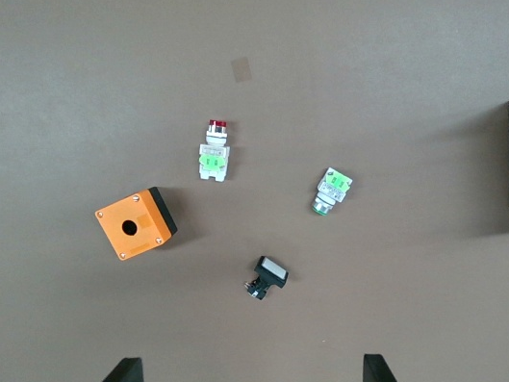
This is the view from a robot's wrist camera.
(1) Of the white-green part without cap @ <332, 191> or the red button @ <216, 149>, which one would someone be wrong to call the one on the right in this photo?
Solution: the red button
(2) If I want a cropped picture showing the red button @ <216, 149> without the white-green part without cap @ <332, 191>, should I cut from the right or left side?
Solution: right
